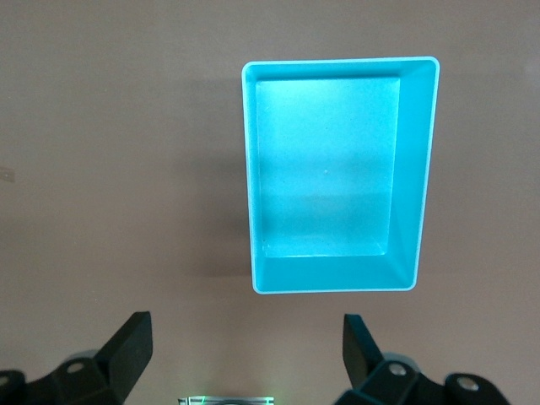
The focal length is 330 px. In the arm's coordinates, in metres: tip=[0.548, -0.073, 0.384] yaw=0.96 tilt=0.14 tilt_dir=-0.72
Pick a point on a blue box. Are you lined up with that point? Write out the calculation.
Blue box: pixel (419, 177)
Where the gripper would land: (266, 180)
Offset right in the picture ≈ 0.212 m
Offset up in the picture ≈ 0.019 m
Picture right, in the arm's axes = (cos(yaw), sin(yaw)) = (cos(0.96), sin(0.96)) = (0.574, 0.819)
Picture up, in the arm's axes = (-sin(yaw), cos(yaw)) = (-0.819, 0.574)
Move = offset right · picture right + offset up · picture up = 0.212 · (0.574, 0.819) + 0.019 · (-0.819, 0.574) = (0.106, 0.185) m
Goal = tip + move = (0.548, -0.073) + (0.106, 0.185) = (0.654, 0.112) m
Length of the move = √(0.106² + 0.185²) = 0.213 m
Lined up (within 0.02 m)? 0.213 ≥ 0.02, so no
